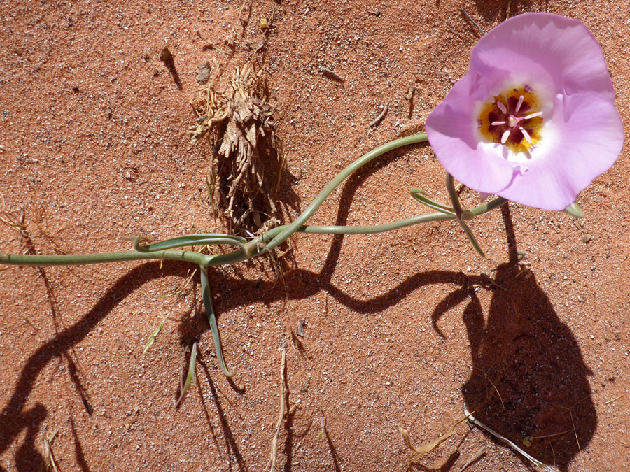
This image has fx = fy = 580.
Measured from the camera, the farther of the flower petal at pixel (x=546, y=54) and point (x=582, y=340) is point (x=582, y=340).
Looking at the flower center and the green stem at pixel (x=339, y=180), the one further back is the green stem.
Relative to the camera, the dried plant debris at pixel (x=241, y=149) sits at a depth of 17.4 centimeters.
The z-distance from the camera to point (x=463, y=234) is 18.8 centimeters.
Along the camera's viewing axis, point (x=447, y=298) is 18.9 centimeters out.
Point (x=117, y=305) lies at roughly 18.4 centimeters from the camera.
